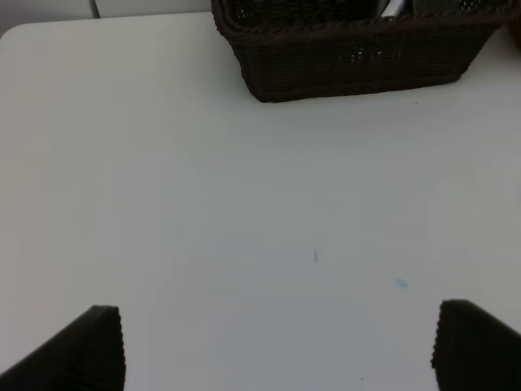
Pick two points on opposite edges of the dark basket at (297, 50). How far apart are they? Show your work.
Real size ~ 25.1 cm
Edges: (234, 50), (479, 50)
Size in the image = 479 - 234 = 245 px
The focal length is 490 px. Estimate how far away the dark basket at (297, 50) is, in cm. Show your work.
Distance from the camera = focal length * real size / size in the image = 490 * 25.1 / 245 = 50.2 cm
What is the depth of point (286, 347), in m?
0.378
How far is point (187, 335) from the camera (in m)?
0.384
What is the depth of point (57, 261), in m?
0.422
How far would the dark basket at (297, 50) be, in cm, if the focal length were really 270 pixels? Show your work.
Distance from the camera = focal length * real size / size in the image = 270 * 25.1 / 245 = 27.7 cm
